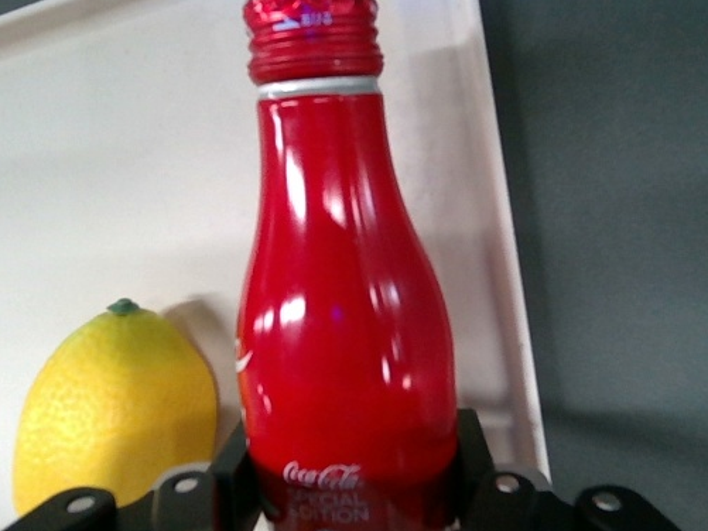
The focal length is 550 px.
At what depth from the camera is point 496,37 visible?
0.154 metres

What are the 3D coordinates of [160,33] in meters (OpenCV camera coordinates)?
(-0.066, -0.080, 0.188)

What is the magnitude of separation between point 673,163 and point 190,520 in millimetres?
145

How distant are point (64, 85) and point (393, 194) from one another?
15.6cm

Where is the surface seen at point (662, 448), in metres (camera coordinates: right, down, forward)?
(0.089, 0.053, 0.153)

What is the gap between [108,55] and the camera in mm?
196

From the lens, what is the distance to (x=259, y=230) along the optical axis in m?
0.114

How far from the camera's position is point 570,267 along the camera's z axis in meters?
0.155

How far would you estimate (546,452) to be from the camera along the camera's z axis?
164 mm

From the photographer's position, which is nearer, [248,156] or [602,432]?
[602,432]

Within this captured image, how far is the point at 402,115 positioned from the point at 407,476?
0.340 ft

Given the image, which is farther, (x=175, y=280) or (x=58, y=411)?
(x=175, y=280)

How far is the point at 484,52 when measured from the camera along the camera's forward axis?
0.150 m

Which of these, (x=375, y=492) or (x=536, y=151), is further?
(x=536, y=151)

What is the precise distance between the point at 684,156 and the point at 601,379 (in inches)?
2.66

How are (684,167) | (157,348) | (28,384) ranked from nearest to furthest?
(684,167) → (157,348) → (28,384)

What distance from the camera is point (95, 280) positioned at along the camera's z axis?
0.689 feet

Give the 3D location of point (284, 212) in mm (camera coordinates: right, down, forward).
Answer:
(-13, -10, 108)

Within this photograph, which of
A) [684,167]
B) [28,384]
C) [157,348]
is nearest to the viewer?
[684,167]

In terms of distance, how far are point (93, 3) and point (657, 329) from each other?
21.1cm

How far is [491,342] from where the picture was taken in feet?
0.538

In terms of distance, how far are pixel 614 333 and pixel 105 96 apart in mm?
189

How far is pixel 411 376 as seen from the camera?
0.110 meters
